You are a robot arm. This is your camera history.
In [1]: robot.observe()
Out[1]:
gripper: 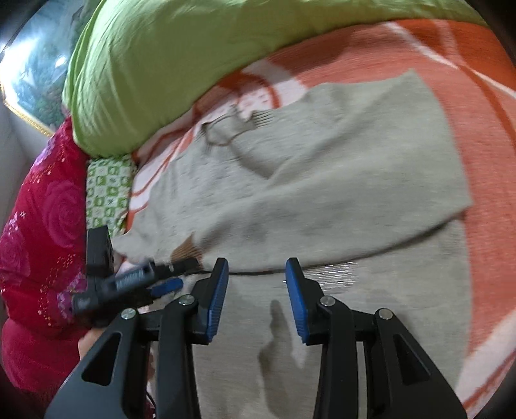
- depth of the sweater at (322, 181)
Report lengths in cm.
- The sweater at (322, 181) sits 17.1 cm from the camera.
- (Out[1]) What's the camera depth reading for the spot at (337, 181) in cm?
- The spot at (337, 181) sits 16.3 cm from the camera.
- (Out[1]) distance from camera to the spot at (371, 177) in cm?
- The camera sees the spot at (371, 177) at a depth of 14.5 cm.
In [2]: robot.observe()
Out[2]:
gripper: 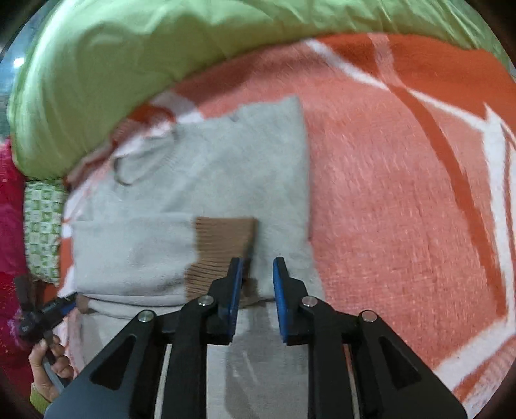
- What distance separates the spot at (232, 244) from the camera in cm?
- The image puts the spot at (232, 244) at a depth of 16.0 cm.
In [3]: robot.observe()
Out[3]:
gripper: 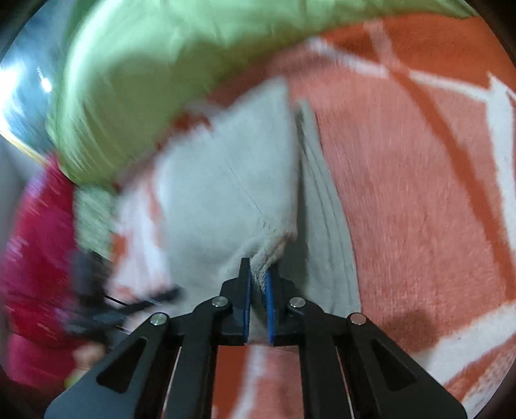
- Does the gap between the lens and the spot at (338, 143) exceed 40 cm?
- no
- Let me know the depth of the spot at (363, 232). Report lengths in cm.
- In camera coordinates, the spot at (363, 232) has a depth of 16.2 cm.
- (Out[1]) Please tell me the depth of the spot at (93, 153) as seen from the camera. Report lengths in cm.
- Measured from the camera, the spot at (93, 153) is 50.2 cm away.
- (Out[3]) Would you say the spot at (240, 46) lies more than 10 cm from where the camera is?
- yes
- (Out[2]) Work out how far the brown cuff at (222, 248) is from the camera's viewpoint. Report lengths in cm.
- Looking through the camera, the brown cuff at (222, 248) is about 16.3 cm away.
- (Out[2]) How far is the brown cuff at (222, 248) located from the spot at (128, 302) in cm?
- The segment joining the brown cuff at (222, 248) and the spot at (128, 302) has a length of 14.4 cm.
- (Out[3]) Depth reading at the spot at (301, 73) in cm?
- The depth of the spot at (301, 73) is 24.4 cm.
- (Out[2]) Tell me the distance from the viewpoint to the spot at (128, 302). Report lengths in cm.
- The spot at (128, 302) sits 18.0 cm from the camera.
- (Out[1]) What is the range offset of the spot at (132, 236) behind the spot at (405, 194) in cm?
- Behind the spot at (405, 194), at a greater camera distance, sits the spot at (132, 236), by 32.6 cm.
